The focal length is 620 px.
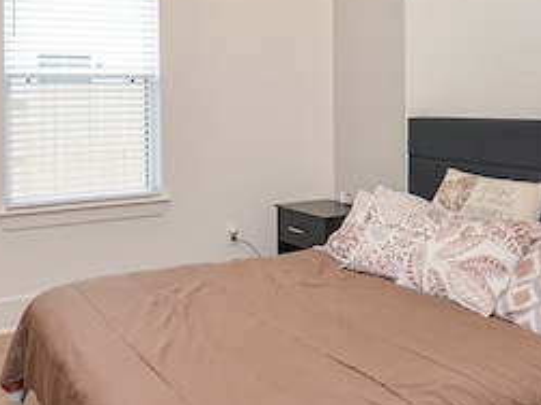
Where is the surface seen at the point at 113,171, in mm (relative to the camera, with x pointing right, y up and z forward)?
(-950, 195, 3636)

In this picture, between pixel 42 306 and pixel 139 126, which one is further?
pixel 139 126

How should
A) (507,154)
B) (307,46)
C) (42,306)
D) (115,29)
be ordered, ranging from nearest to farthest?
(42,306)
(507,154)
(115,29)
(307,46)

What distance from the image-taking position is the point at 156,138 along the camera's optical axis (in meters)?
3.72

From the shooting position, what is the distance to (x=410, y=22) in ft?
11.4

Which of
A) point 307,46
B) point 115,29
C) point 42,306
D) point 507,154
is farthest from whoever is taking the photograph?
point 307,46

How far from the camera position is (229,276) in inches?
104

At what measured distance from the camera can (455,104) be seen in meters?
3.27

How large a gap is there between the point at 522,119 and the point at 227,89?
175cm

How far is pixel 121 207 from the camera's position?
143 inches

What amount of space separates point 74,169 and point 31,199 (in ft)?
0.96

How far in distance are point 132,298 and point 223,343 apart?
1.72 ft

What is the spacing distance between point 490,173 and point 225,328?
1.53 meters

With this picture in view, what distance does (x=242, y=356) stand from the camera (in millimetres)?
1894

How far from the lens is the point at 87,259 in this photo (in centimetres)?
361

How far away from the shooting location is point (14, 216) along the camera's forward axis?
10.9ft

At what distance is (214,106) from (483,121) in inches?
63.9

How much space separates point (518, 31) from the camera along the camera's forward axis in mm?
2918

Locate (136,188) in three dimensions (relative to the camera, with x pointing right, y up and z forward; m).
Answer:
(-0.83, 0.10, 3.73)

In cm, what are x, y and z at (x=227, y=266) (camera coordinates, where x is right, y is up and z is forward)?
(-20, -27, 280)

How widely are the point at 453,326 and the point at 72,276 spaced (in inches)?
87.4

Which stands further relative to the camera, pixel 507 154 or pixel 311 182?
pixel 311 182

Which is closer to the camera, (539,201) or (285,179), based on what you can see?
(539,201)
